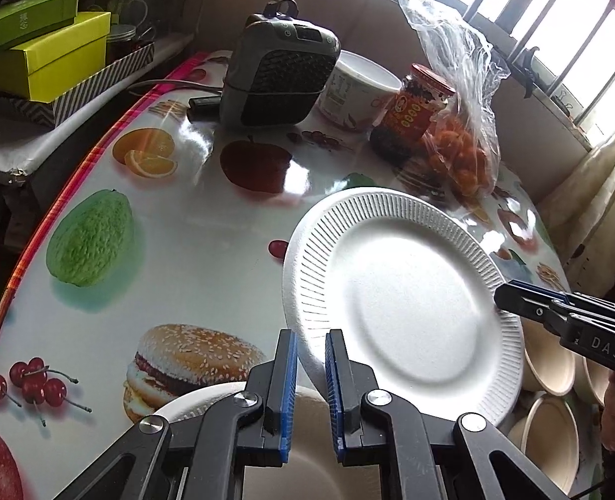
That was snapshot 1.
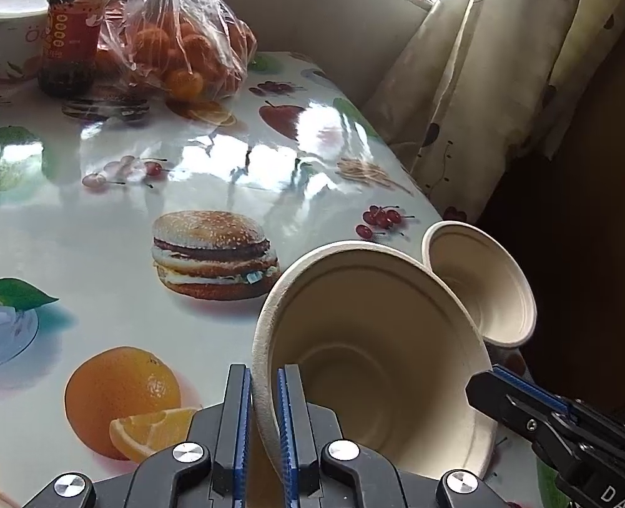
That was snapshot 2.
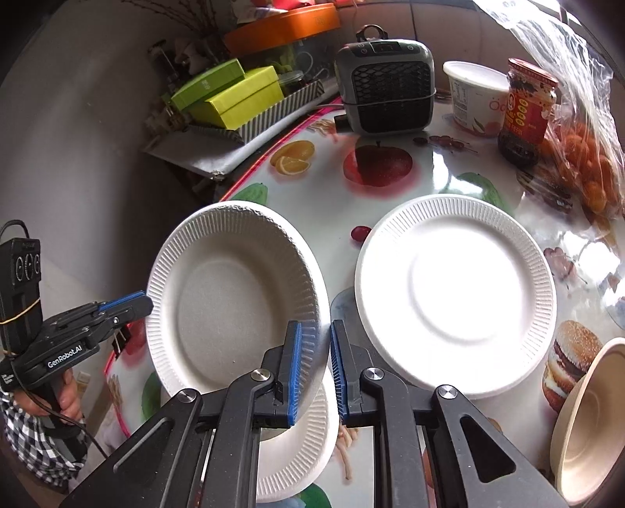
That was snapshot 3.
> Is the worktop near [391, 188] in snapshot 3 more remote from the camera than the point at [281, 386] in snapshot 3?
yes
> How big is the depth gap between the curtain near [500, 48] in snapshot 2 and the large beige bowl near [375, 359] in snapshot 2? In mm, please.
285
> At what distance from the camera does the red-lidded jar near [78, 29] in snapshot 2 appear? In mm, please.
266
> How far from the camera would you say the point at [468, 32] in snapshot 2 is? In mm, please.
491
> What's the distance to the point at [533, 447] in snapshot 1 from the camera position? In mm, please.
206
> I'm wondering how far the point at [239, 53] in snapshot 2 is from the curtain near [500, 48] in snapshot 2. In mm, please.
396
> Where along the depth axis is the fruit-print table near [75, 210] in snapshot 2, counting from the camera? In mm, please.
236
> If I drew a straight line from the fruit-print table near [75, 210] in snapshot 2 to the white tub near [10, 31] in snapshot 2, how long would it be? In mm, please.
237
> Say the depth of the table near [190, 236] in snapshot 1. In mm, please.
229
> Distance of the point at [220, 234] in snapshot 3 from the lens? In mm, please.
166
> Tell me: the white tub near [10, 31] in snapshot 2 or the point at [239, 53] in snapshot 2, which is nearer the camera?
white tub near [10, 31] in snapshot 2
